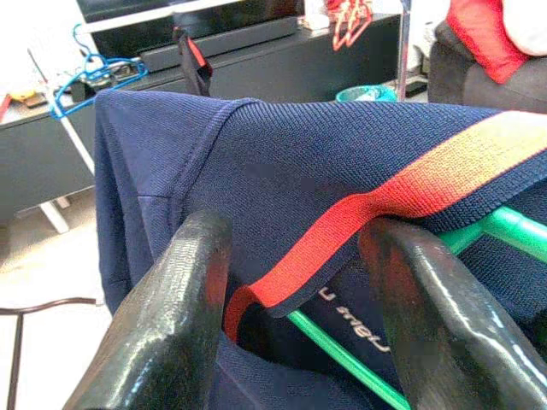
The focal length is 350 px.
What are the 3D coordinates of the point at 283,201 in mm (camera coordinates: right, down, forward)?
(2, -1, 118)

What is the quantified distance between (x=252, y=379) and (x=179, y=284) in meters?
0.108

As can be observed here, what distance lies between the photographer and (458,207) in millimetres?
82

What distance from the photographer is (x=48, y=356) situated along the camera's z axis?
94.3 cm

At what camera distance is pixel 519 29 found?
105.3cm

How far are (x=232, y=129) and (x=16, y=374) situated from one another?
1.058 m

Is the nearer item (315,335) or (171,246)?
(171,246)

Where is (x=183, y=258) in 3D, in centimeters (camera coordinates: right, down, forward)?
(-1.9, 1.1, 6.8)

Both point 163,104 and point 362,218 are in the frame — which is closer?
point 362,218

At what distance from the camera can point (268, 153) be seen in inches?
4.46

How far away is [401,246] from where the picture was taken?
0.081 m

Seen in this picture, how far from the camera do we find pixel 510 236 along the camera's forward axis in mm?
81

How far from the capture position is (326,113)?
0.099m

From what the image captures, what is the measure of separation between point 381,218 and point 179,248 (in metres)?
0.055

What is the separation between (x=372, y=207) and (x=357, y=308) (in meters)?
0.052

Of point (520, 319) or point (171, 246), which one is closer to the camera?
point (171, 246)

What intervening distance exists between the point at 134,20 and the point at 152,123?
91.4cm

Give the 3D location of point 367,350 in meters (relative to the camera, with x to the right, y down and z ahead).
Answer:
(0.037, 0.060, 0.140)

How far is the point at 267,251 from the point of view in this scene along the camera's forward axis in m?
0.130

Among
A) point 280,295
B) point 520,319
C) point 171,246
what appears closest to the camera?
point 171,246

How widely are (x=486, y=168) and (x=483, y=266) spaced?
0.036 m

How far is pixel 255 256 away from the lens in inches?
5.31

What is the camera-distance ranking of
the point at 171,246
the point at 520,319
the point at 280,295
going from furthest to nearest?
the point at 280,295 → the point at 520,319 → the point at 171,246
